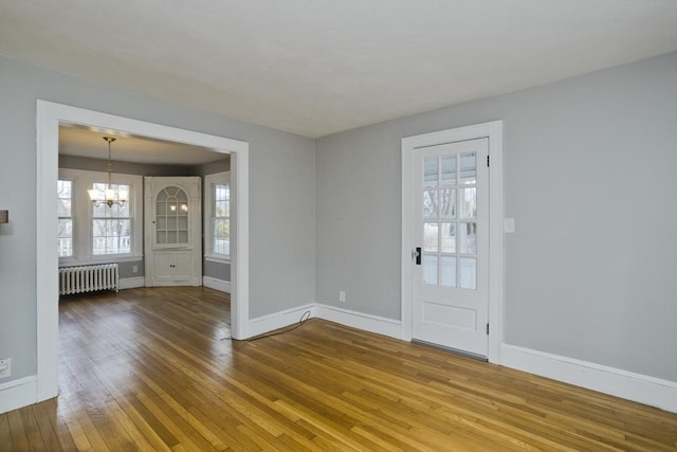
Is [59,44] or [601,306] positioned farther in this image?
[601,306]

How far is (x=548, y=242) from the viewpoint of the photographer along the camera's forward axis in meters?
2.98

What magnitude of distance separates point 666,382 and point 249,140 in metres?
4.40

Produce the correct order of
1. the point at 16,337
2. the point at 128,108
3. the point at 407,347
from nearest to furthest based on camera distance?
the point at 16,337 < the point at 128,108 < the point at 407,347

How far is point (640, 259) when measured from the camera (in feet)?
8.42

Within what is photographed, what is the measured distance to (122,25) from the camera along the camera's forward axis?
208 centimetres

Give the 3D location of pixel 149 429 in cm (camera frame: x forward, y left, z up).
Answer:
(224, 125, -135)

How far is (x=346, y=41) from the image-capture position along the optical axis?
2254 mm

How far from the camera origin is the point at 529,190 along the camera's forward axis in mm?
3082

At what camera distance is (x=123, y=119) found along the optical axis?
9.90 feet

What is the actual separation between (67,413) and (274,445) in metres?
1.58

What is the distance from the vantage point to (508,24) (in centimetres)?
208

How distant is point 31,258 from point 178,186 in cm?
496

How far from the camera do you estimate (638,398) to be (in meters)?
2.54

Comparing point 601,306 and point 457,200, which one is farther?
point 457,200

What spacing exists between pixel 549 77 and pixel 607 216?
1241mm

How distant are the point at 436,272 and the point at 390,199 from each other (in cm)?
101

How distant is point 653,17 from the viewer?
200cm

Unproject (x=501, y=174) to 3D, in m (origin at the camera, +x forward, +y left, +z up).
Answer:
(3.22, -1.56, 0.50)

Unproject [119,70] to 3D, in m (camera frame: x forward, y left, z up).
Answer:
(2.68, 1.74, 1.23)

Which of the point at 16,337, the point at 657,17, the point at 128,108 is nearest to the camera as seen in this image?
the point at 657,17

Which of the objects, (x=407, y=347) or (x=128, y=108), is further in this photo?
(x=407, y=347)

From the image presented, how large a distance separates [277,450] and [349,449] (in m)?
0.43
